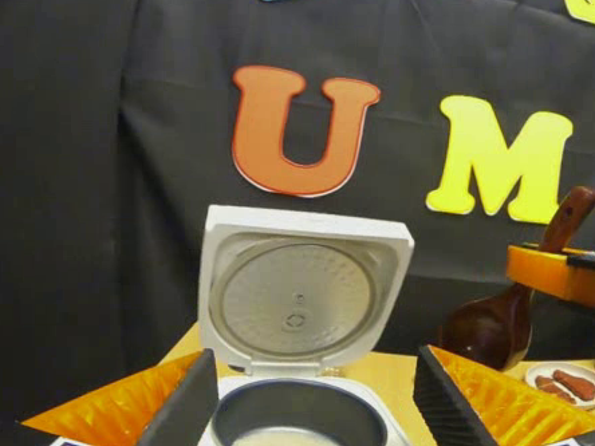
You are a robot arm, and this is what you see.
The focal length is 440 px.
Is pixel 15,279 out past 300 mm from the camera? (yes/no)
yes
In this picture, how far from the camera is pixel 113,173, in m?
0.883 m
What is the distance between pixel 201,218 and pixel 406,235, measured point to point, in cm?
57.9 cm
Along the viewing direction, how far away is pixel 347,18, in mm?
863 mm
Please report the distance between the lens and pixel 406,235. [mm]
482 mm
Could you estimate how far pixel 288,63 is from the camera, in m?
0.892 m
